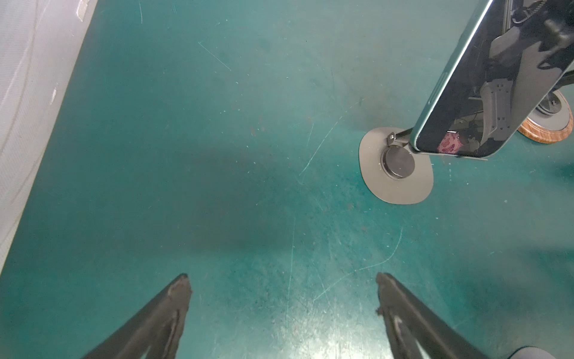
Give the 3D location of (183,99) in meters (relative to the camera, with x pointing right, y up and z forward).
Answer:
(-0.109, 0.075, 0.218)

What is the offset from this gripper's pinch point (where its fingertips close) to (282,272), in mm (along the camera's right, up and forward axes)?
(-1, -31, 85)

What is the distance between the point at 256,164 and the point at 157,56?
167mm

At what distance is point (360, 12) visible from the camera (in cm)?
28.4

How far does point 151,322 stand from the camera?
6.8cm

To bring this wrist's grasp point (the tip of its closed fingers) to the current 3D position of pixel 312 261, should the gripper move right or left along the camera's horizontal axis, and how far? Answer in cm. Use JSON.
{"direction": "right", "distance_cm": 2.7}

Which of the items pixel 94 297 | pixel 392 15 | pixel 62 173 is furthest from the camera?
pixel 392 15

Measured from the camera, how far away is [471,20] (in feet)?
0.36

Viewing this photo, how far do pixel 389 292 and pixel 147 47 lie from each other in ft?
1.02

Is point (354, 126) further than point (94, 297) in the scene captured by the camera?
Yes

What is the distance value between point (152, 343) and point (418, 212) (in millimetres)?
230

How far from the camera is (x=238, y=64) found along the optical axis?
23.8cm

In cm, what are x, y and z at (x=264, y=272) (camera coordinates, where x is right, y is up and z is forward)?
(-1.7, -8.1, 17.7)

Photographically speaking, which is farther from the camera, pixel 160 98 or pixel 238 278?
pixel 160 98

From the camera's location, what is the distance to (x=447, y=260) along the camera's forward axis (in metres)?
0.20

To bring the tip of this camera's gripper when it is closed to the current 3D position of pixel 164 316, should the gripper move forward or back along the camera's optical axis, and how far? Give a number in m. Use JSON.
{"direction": "back", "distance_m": 0.019}

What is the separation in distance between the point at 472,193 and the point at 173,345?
28.9cm

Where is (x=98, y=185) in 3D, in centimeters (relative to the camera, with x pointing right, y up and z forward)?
(-17.0, -1.0, 18.4)

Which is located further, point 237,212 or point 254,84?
point 254,84

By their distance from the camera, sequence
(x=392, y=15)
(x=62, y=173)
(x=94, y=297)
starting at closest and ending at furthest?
1. (x=94, y=297)
2. (x=62, y=173)
3. (x=392, y=15)

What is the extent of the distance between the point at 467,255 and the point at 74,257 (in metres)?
0.36

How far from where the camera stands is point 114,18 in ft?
0.79

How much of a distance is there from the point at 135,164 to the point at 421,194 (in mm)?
290

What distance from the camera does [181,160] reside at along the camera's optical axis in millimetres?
199

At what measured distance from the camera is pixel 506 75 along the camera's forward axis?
0.410 ft

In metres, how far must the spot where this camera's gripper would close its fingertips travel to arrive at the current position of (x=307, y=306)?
0.10

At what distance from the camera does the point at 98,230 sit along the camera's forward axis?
0.571 feet
